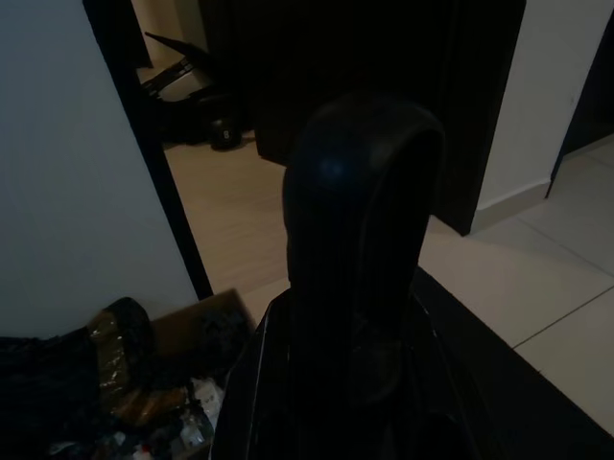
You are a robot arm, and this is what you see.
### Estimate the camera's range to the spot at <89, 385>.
46.6 cm

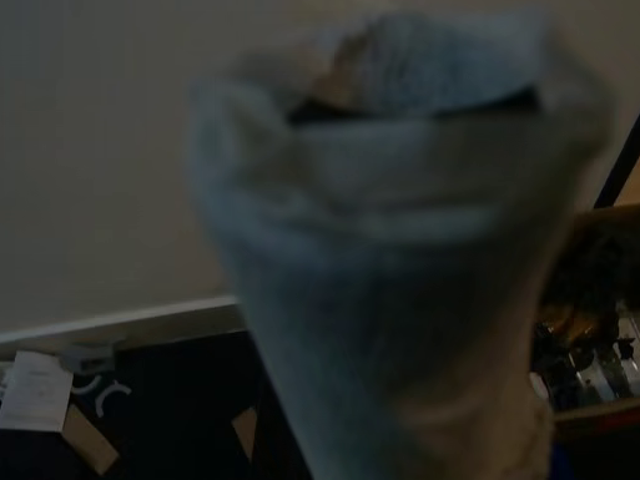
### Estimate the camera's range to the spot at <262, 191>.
9.5 cm

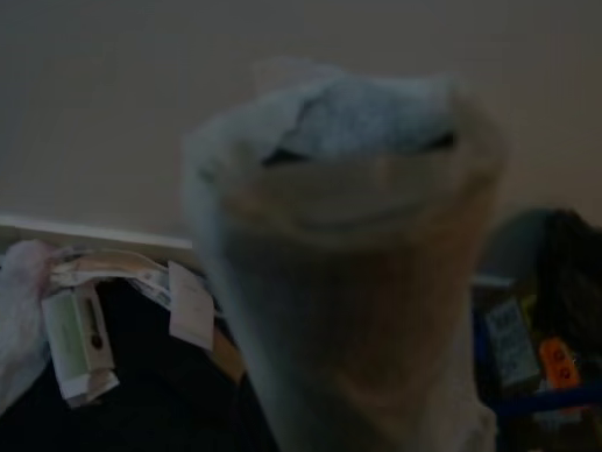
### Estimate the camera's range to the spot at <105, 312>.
50.9 cm

